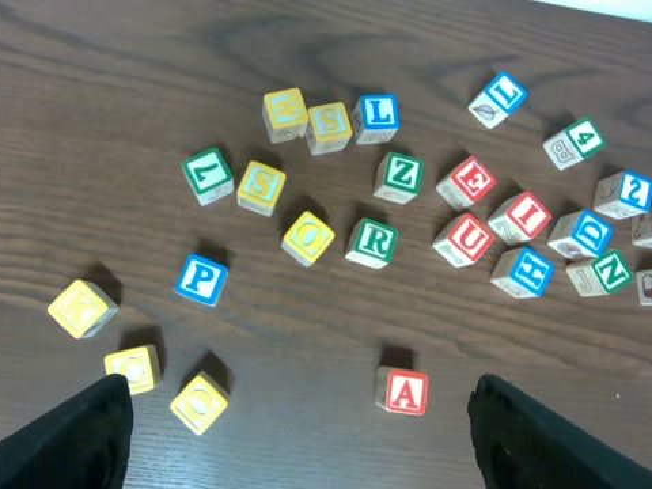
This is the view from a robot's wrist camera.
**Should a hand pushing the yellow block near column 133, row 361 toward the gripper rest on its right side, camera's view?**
no

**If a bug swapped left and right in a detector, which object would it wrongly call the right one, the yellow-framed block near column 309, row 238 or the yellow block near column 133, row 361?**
the yellow block

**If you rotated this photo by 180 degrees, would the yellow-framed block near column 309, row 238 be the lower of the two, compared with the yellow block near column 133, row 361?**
yes

